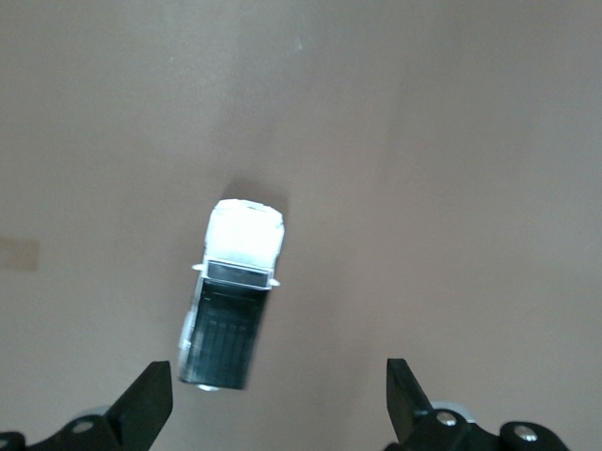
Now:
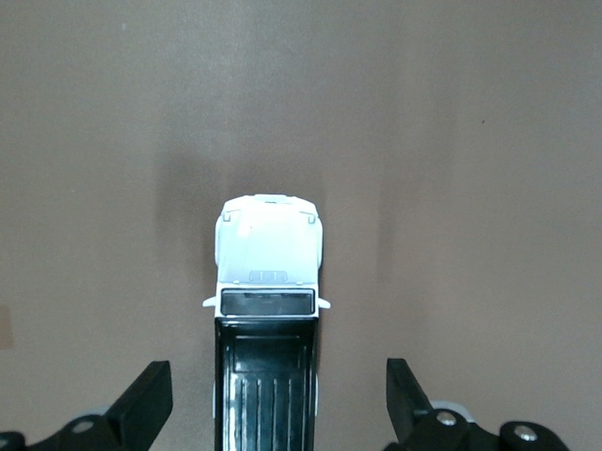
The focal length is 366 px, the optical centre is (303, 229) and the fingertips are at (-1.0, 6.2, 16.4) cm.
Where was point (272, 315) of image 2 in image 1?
[239, 283]
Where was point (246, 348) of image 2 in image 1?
[218, 301]
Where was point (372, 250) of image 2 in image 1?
[315, 252]
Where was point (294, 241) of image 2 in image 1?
[262, 237]
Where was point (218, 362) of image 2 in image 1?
[198, 306]
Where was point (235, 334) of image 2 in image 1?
[212, 291]
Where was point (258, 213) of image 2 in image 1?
[242, 213]
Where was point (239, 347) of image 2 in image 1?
[213, 299]
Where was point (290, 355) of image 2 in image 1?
[245, 310]
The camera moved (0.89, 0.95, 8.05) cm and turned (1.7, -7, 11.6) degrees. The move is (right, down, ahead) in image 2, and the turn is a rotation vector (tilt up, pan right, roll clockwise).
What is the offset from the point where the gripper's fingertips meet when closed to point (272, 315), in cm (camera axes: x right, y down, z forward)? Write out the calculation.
Match in image 1: (239, 283)
Lens distortion: small
Without the rotation = (239, 283) rotated by (-1.7, 7, -11.6) degrees = (297, 301)
Parallax in x = 297 - 272 = 25 px
Pixels from centre = 297 - 303 = -6 px
Depth = (focal length * move right - pixels from centre * move ahead) / parallax = (366 * 0.89 - (-6) * 8.05) / 25 = (325.74 - (-48.3)) / 25 = 374.04 / 25 = 15.0 cm
Right of the camera = (x - centre x) * depth / focal length = (272 - 303) * 15.0 / 366 = -1.3 cm
Down from the camera = (y - centre y) * depth / focal length = (315 - 229) * 15.0 / 366 = 3.5 cm
From the fingertips = (right, down, depth) - fingertips = (-1.3, 3.5, 15.0) - (-1.0, 6.2, 16.4) = (-0.3, -2.7, -1.4) cm
Between the fingers? no
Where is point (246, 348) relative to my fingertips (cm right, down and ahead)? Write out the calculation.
Match in image 1: (218, 301)
Lens distortion: small
Without the rotation = (218, 301) rotated by (-1.7, 7, -11.6) degrees = (280, 322)
Parallax in x = 280 - 246 = 34 px
Pixels from centre = 280 - 303 = -23 px
Depth = (focal length * move right - pixels from centre * move ahead) / parallax = (366 * 0.89 - (-23) * 8.05) / 34 = (325.74 - (-185.15)) / 34 = 510.89 / 34 = 15.0 cm
Right of the camera = (x - centre x) * depth / focal length = (246 - 303) * 15.0 / 366 = -2.3 cm
Down from the camera = (y - centre y) * depth / focal length = (348 - 229) * 15.0 / 366 = 4.9 cm
From the fingertips = (right, down, depth) - fingertips = (-2.3, 4.9, 15.0) - (-1.0, 6.2, 16.4) = (-1.3, -1.3, -1.4) cm
Between the fingers? maybe
